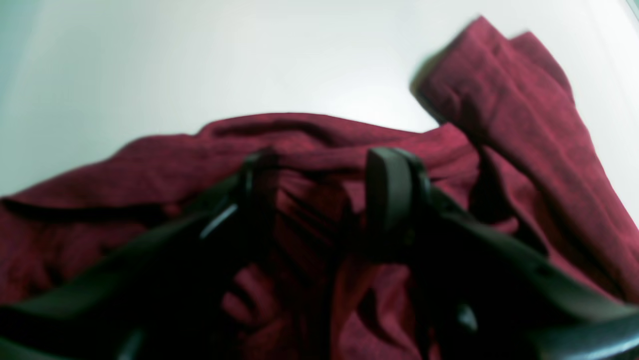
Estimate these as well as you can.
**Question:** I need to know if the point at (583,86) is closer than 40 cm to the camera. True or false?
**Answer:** True

